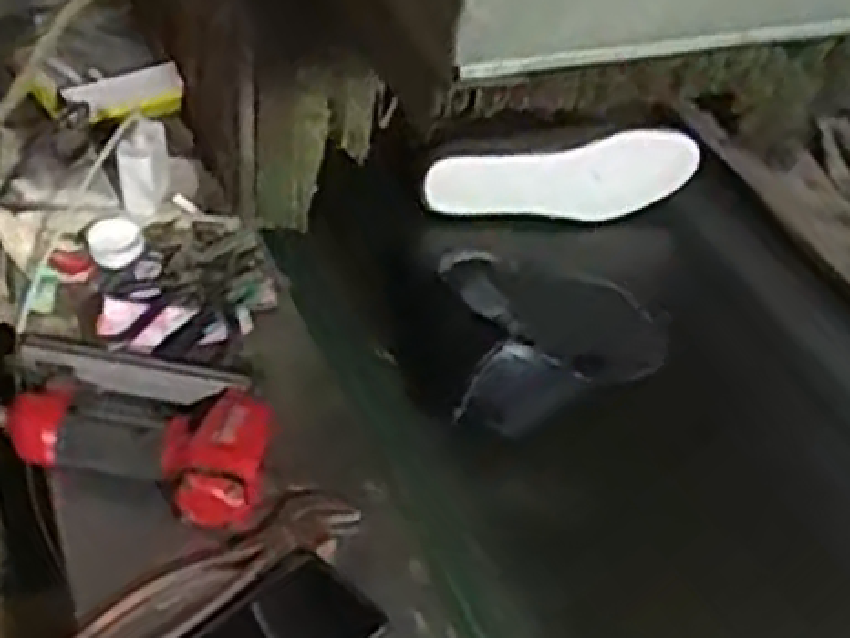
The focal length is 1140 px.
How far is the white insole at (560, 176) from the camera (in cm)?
107.5
